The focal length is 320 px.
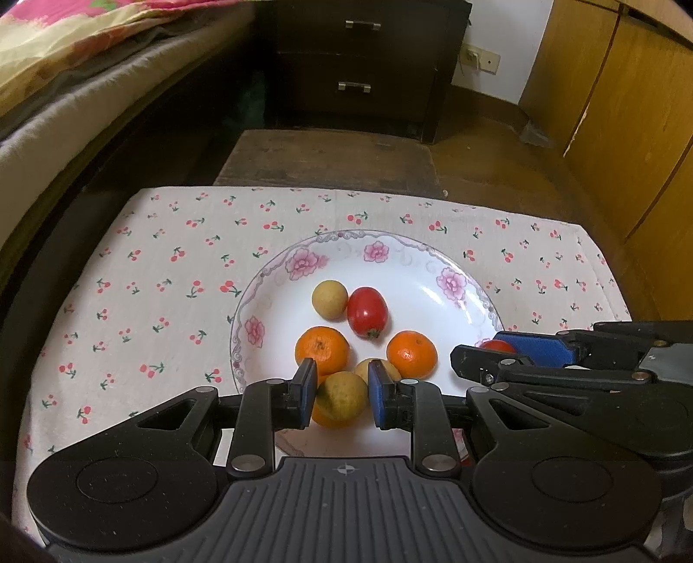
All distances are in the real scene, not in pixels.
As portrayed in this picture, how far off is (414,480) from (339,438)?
138 mm

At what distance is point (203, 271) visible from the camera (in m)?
0.258

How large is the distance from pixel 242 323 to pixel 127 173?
0.275 meters

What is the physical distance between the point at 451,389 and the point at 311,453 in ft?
0.344

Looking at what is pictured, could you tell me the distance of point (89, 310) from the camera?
0.214 meters

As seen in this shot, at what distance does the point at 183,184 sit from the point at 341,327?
1.322 ft

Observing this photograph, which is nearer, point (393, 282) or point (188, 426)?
point (188, 426)

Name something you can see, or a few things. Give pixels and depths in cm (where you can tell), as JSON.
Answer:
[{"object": "little dried stem", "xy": [372, 333], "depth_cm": 21.7}, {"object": "small pale yellow round fruit", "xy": [362, 369]}, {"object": "slightly rough skin", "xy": [341, 401], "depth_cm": 16.1}, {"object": "tan round fruit", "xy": [330, 300], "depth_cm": 22.3}]

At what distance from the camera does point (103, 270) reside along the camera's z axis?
24.0cm

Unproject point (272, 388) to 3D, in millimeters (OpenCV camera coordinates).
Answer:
(-25, 33, 106)

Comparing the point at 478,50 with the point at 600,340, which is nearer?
the point at 600,340

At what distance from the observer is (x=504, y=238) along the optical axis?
1.040 feet

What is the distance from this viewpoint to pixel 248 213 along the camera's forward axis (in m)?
0.304

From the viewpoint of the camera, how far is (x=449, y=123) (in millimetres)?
1085

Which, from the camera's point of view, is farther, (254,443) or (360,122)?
(360,122)

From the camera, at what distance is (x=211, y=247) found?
27.5 centimetres

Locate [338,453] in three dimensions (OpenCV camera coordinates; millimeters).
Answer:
(-5, 96, 176)

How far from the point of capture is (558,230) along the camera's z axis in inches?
13.15
